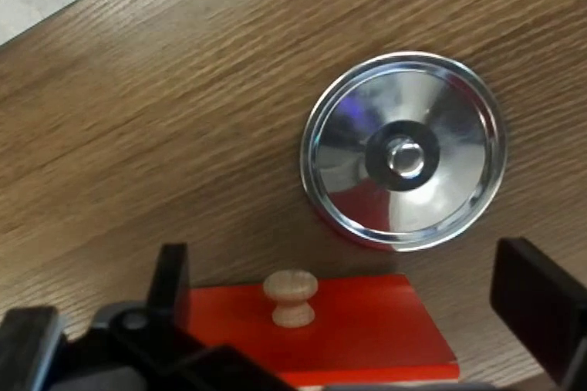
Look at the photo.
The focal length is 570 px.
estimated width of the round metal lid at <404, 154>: 90 mm.
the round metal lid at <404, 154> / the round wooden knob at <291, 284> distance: 77 mm.
